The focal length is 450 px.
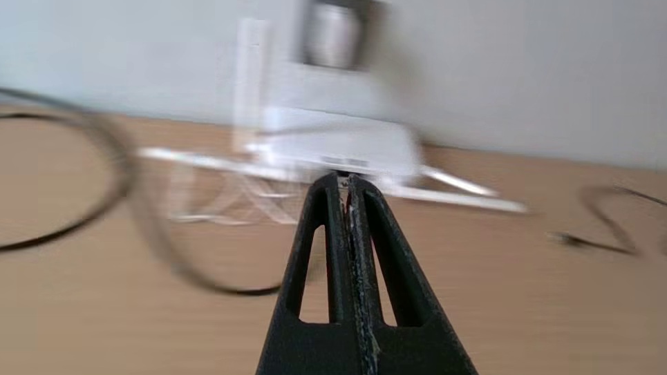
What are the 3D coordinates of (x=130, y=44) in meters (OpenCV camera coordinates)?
(-0.242, -0.170, 0.526)

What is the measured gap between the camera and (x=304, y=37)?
541mm

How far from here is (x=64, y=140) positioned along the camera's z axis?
0.51 m

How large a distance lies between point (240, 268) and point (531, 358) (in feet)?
0.93

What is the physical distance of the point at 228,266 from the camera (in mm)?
424

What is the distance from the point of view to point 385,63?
582 mm

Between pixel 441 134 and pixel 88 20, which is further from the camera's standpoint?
pixel 441 134

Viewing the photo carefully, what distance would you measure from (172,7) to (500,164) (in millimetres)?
477

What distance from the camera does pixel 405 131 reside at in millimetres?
615

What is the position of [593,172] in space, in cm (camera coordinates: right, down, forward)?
(38.3, -2.1, 68.8)

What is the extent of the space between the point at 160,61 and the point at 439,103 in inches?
14.44

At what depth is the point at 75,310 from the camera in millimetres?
355

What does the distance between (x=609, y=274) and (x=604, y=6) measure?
323mm

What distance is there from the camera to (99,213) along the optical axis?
1.433ft

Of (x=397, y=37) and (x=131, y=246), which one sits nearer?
(x=131, y=246)

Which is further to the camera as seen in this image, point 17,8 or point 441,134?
point 441,134

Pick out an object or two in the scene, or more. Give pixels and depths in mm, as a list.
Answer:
- router (337, 147): 561 mm

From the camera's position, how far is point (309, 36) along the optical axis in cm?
53.0
